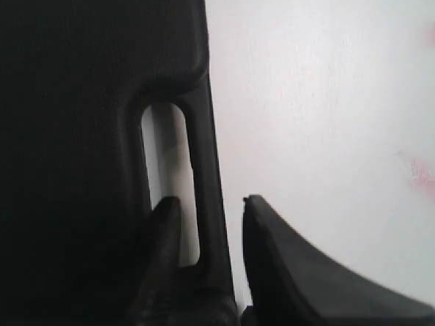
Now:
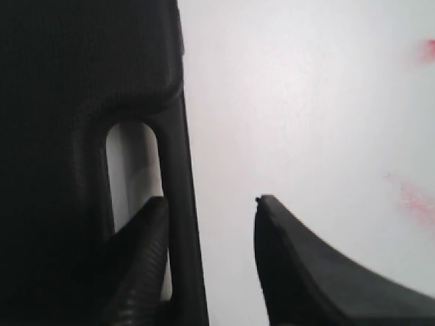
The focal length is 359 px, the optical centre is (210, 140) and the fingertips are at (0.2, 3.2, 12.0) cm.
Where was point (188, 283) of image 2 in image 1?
[213, 245]
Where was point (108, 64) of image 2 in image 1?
[143, 50]
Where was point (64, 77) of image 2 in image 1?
[107, 63]
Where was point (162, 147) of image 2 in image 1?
[190, 124]
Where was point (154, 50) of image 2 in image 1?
[184, 36]
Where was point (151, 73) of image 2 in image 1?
[181, 57]
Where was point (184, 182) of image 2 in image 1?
[210, 152]
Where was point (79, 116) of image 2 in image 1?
[119, 100]
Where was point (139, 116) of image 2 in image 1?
[170, 96]
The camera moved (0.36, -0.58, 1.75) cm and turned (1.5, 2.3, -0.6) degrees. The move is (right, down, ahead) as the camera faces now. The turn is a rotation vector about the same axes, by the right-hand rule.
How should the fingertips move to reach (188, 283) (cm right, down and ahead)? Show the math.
In image 1: (213, 245)
Lens distortion: small
Without the rotation = (213, 245) rotated by (-1.5, -2.3, 0.6) degrees = (197, 255)
Disparity in y = 255 - 283 = -28 px
Pixels from centre = 255 - 140 = 115 px
Depth = (focal length · move down - pixels from centre · move ahead) / disparity = (359 · (-0.58) - 115 · 1.75) / (-28) = (-208.22 - 201.25) / (-28) = -409.47 / (-28) = 14.6 cm
Right of the camera = (x - centre x) · depth / focal length = (188 - 210) · 14.6 / 359 = -0.9 cm
Down from the camera = (y - centre y) · depth / focal length = (283 - 140) · 14.6 / 359 = 5.8 cm
Offset = (right, down, depth) - fingertips = (-0.9, 5.8, 14.6) - (0.2, 3.2, 12.0) = (-1.1, 2.6, 2.6) cm
Between the fingers? no
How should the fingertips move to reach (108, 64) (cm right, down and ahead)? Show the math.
In image 1: (143, 50)
Lens distortion: small
Without the rotation = (143, 50) rotated by (-1.5, -2.3, 0.6) degrees = (129, 58)
Disparity in x = 129 - 108 = 21 px
Pixels from centre = 129 - 210 = -81 px
Depth = (focal length · move right - pixels from centre · move ahead) / disparity = (359 · 0.36 - (-81) · 1.75) / 21 = (129.24 - (-141.75)) / 21 = 270.99 / 21 = 12.9 cm
Right of the camera = (x - centre x) · depth / focal length = (108 - 210) · 12.9 / 359 = -3.7 cm
Down from the camera = (y - centre y) · depth / focal length = (64 - 140) · 12.9 / 359 = -2.7 cm
Offset = (right, down, depth) - fingertips = (-3.7, -2.7, 12.9) - (0.2, 3.2, 12.0) = (-3.9, -5.9, 0.9) cm
Between the fingers? no
